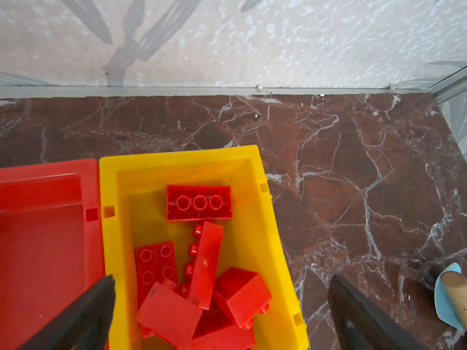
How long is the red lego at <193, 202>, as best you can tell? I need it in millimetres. 61mm
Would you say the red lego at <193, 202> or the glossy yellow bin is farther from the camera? the red lego
